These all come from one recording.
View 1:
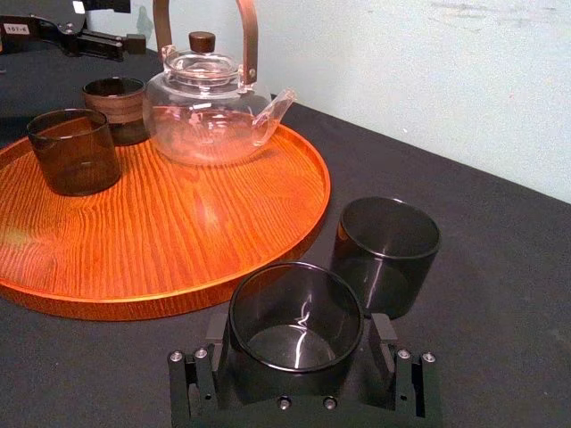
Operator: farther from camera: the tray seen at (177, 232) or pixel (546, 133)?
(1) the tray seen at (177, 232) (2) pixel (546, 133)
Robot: 2
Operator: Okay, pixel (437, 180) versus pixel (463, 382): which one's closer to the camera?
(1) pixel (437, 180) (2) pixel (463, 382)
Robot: 2
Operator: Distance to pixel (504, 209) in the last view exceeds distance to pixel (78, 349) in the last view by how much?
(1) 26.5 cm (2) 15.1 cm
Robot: 2
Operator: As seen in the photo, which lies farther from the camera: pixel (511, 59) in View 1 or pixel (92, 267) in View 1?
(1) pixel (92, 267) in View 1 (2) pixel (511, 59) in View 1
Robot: 2
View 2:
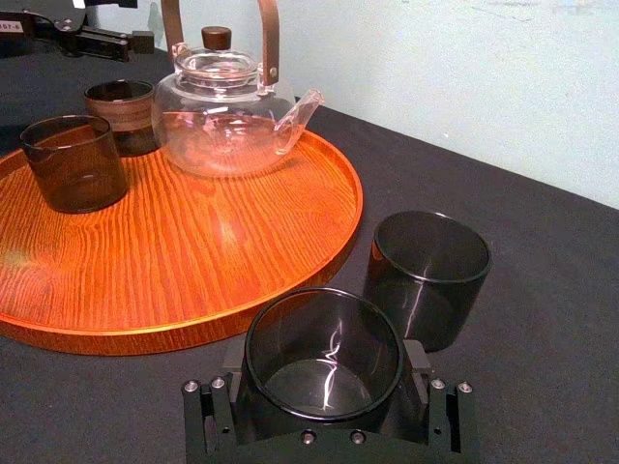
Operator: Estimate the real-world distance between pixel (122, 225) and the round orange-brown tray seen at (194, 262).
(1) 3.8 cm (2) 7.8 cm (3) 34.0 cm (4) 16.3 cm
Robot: 2
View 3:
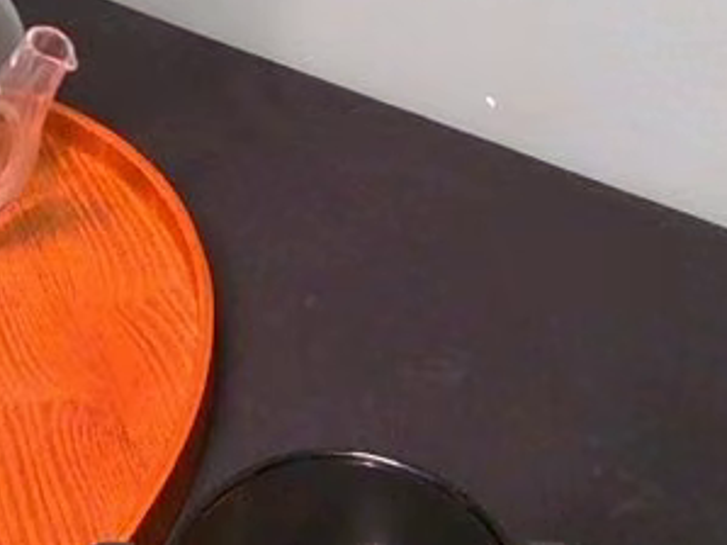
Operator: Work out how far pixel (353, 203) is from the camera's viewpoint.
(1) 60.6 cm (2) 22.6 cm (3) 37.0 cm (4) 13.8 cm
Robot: 3
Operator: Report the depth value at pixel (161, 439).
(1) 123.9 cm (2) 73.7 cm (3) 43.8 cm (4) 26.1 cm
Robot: 4
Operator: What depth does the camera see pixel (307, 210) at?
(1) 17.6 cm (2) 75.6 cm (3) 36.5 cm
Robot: 3
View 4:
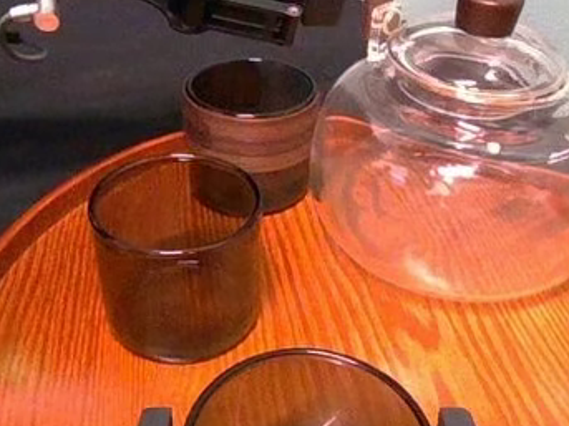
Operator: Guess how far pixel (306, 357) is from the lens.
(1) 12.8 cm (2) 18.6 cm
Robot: 2
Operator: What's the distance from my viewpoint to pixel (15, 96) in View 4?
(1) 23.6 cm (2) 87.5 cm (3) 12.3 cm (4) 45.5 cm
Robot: 4
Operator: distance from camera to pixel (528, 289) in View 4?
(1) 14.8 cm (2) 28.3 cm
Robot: 2
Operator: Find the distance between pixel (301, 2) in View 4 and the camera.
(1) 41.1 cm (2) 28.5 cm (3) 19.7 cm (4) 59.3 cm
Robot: 2
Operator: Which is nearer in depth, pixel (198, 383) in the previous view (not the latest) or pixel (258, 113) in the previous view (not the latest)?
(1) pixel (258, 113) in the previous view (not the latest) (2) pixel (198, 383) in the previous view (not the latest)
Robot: 2
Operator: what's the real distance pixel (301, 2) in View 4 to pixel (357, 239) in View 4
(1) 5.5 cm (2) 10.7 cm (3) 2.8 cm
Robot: 2
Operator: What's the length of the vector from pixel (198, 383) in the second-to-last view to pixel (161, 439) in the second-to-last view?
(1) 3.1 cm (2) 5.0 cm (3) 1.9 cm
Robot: 3
